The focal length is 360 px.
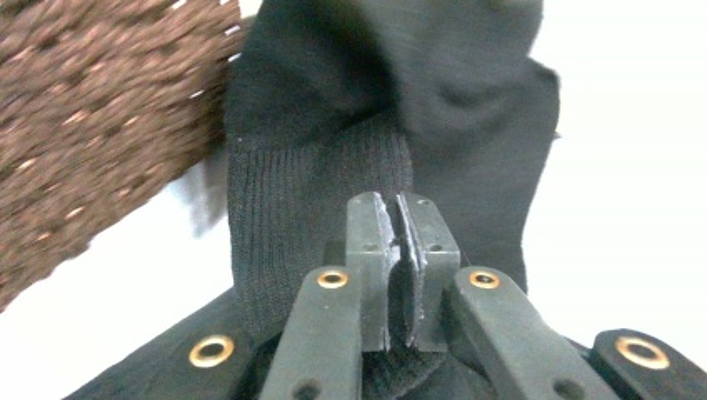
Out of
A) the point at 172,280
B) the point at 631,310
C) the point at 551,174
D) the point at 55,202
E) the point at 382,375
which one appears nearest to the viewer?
the point at 382,375

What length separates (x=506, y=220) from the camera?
5.78 inches

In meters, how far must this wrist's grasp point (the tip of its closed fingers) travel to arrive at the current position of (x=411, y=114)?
0.04

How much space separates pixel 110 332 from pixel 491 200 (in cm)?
14.6

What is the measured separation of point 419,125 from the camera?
5.37 inches

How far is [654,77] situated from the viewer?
9.61 inches

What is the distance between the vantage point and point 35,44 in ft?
0.24

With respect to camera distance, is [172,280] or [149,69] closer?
[149,69]

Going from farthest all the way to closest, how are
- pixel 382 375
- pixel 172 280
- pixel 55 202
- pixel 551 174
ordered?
pixel 551 174 → pixel 172 280 → pixel 55 202 → pixel 382 375

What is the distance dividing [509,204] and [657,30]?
241mm

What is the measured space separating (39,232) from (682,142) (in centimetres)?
31.9

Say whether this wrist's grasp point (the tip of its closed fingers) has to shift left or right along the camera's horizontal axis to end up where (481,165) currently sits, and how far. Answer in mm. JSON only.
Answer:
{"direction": "right", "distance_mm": 45}

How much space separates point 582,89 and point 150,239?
249 millimetres

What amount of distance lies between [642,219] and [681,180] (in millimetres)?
46

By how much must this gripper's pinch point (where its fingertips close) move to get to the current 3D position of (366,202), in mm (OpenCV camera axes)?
(-7, -7, -19)

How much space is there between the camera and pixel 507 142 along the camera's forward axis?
0.17 metres

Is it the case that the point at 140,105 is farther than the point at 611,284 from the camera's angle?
No

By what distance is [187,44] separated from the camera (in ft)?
0.35

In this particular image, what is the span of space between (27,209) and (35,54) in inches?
1.85

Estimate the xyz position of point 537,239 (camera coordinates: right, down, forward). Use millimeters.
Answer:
(85, 18, 167)

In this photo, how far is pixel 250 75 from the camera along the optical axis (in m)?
0.11

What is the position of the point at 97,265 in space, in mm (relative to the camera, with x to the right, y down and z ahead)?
(-90, 23, 125)

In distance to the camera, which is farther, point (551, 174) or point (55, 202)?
point (551, 174)

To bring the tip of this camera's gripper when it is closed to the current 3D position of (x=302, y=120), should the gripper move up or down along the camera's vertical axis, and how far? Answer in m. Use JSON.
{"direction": "up", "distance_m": 0.035}

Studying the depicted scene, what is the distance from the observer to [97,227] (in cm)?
12.3

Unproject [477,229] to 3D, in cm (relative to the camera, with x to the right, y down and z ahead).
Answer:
(4.7, 1.1, 13.7)

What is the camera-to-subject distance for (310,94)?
0.12 metres
